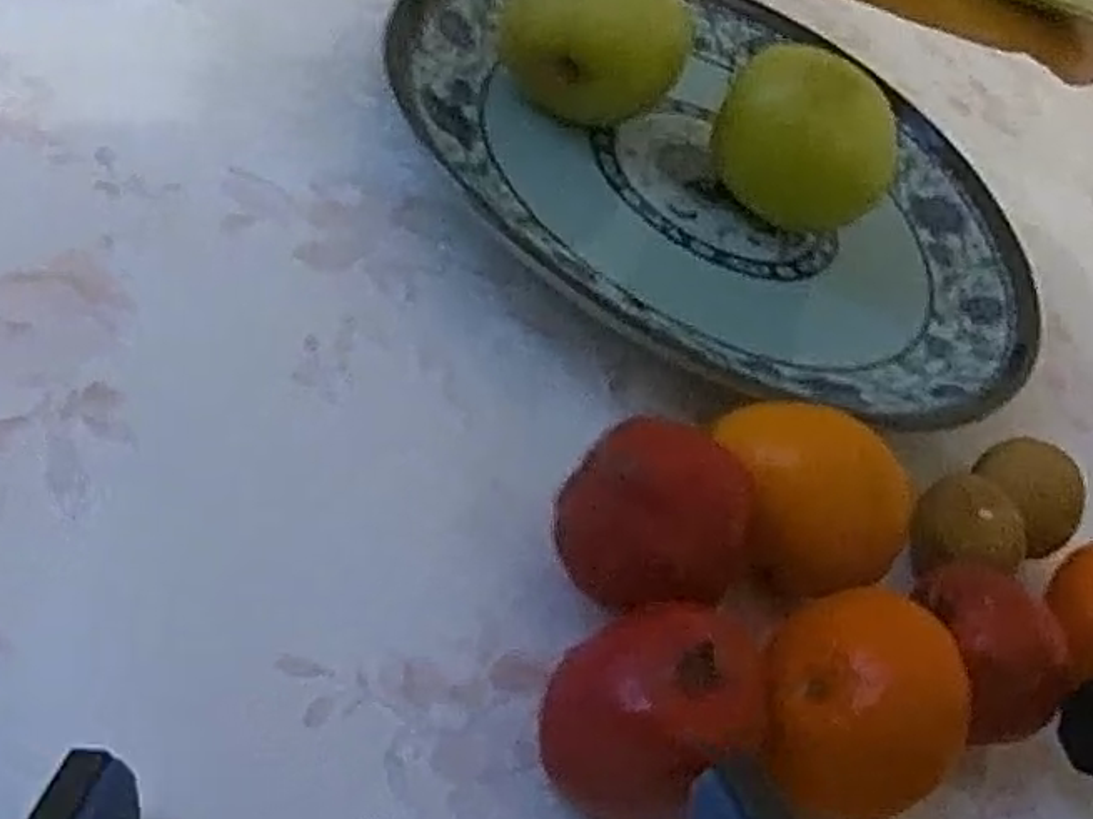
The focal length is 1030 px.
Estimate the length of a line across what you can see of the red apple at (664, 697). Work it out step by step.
Actual size ≈ 3.4 cm
Edges: (562, 794), (743, 624)
Size in pixels = √((743 − 562)² + (794 − 624)²) = 248 px
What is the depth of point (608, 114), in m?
0.224
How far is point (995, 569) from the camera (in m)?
0.173
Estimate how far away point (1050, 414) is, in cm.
23.4
